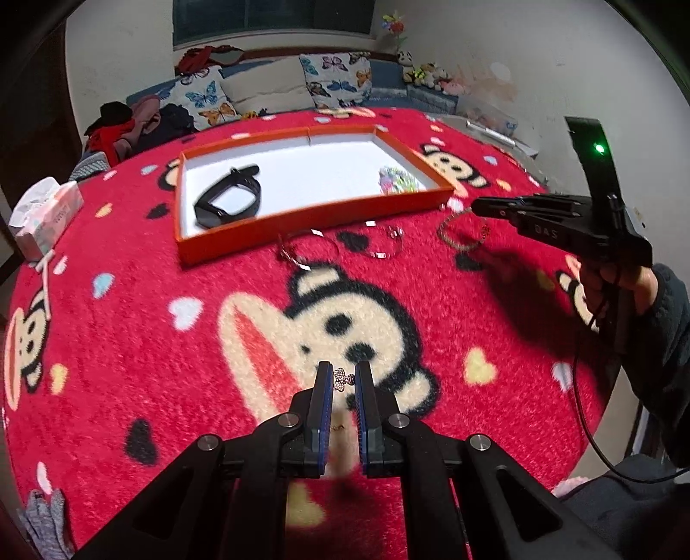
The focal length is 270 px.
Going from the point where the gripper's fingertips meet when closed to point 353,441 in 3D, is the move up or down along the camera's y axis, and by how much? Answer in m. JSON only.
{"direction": "down", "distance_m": 0.051}

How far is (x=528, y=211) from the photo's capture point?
6.53 inches

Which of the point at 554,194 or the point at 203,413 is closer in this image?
the point at 203,413

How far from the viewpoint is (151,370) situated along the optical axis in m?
0.148

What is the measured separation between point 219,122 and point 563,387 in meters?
1.783

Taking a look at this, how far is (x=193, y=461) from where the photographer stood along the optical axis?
5.2 cm

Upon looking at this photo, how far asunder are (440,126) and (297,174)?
452mm

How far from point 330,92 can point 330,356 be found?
6.486 ft

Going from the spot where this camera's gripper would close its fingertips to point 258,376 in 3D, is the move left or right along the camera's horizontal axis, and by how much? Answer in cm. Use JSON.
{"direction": "left", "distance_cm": 5.6}

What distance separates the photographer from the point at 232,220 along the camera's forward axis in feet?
0.705

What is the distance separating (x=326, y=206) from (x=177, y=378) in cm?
18.3

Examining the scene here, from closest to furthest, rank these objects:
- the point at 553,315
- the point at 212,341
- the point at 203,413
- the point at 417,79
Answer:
the point at 203,413
the point at 212,341
the point at 553,315
the point at 417,79

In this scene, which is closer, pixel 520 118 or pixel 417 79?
pixel 520 118

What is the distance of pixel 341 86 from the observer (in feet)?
4.820

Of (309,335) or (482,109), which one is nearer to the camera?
(309,335)

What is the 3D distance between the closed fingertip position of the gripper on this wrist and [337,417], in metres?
0.044

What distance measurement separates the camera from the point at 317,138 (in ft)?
1.130

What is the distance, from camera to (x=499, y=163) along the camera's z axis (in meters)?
0.428

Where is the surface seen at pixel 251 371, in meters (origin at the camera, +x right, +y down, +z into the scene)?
(-0.062, 0.047, 0.162)

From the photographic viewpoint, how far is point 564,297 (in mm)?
239

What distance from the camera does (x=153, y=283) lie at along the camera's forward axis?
0.621 feet

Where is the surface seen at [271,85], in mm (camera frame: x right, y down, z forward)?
(-492, -1427, 1288)

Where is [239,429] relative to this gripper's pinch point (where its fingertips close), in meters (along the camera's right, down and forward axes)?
(-0.064, 0.045, 0.009)

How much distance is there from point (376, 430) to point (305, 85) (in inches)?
81.19

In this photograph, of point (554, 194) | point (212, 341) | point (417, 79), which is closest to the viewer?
point (212, 341)

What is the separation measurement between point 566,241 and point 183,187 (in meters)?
0.376

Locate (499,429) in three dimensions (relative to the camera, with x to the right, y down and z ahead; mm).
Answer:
(113, 95, 154)
